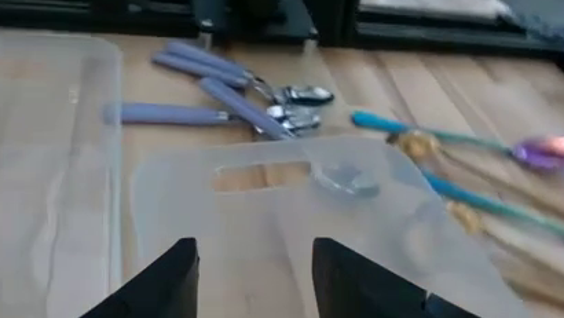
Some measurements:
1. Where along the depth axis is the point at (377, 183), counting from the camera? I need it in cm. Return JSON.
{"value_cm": 35.5}
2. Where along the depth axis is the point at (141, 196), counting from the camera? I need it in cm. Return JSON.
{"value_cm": 28.9}
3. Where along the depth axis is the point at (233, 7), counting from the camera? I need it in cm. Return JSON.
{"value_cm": 46.1}
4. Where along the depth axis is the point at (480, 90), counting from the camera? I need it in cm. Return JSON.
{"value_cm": 50.8}
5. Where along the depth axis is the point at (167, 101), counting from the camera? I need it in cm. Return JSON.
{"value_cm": 37.3}
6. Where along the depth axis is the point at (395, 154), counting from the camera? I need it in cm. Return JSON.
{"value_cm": 38.8}
